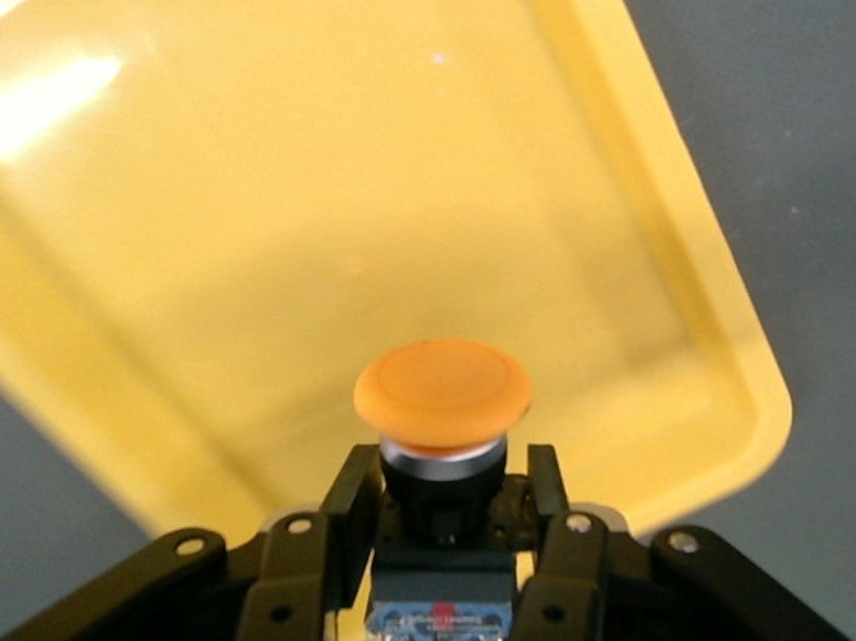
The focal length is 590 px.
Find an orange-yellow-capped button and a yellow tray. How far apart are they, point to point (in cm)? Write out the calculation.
Orange-yellow-capped button: pixel (436, 393), depth ~ 13.5 cm
Yellow tray: pixel (297, 145), depth ~ 22.3 cm
Gap in the image plane ~ 9.7 cm
Depth gap = 22.3 - 13.5 = 8.8 cm
Straight-line distance = sqrt(gap in the image plane**2 + depth gap**2) = sqrt(9.7**2 + 8.8**2) = 13.1 cm
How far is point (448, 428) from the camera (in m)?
0.126
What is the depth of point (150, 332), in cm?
24.6
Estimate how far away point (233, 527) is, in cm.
27.0
